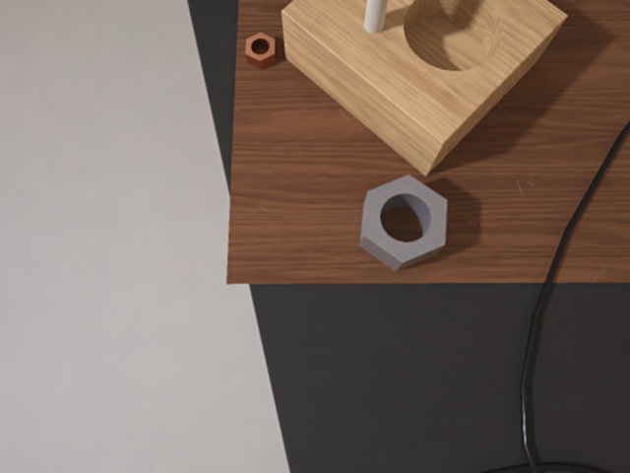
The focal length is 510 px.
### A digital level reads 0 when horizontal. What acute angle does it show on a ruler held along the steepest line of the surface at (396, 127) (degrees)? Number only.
90

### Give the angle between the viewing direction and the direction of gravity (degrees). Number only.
16

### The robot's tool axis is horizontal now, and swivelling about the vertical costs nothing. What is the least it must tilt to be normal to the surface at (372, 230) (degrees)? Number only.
90

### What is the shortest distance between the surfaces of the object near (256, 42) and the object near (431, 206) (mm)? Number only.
98

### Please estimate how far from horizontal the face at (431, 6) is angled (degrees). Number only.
90

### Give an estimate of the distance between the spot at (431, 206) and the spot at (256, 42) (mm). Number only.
136

